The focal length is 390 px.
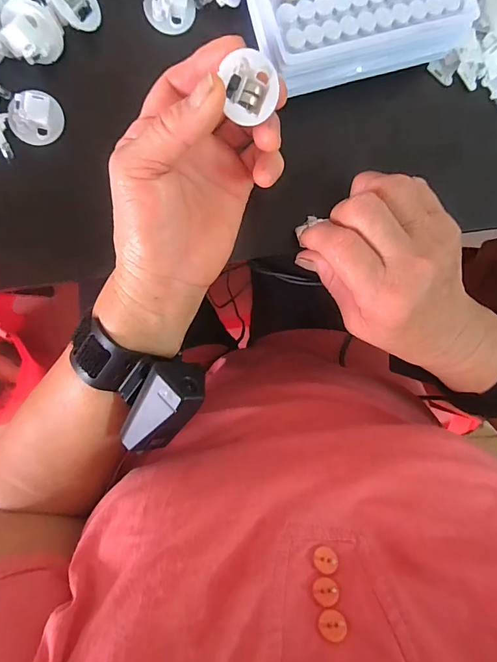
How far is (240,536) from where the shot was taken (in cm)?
20.8

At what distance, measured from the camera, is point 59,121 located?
0.25 meters

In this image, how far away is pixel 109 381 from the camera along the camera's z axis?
24.8cm

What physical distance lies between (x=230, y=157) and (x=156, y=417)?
165 mm

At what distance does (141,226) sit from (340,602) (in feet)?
0.70

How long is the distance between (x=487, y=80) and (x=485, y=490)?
11.15 inches

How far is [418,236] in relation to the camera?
0.745ft

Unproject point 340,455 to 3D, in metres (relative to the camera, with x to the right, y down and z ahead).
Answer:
(0.055, 0.075, 0.241)

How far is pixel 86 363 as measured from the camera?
242mm

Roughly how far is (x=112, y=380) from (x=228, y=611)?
0.461 feet

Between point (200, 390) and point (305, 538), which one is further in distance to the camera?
point (200, 390)

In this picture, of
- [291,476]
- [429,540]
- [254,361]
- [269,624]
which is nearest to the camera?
[269,624]

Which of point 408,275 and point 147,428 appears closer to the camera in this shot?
point 408,275

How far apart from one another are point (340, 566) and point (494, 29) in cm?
36.3

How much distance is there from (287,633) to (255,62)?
0.27m

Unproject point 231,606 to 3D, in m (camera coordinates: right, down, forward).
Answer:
(-0.008, 0.128, 0.184)

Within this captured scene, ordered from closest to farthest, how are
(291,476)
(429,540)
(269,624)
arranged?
(269,624), (429,540), (291,476)

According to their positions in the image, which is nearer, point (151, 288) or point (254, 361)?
point (151, 288)

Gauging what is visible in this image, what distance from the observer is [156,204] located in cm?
20.6

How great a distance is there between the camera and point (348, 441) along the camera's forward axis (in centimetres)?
25.0

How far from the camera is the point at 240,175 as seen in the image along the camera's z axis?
0.24 m

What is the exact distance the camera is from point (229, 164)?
0.24 meters

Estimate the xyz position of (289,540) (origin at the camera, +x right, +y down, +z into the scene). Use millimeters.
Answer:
(21, 109, 208)
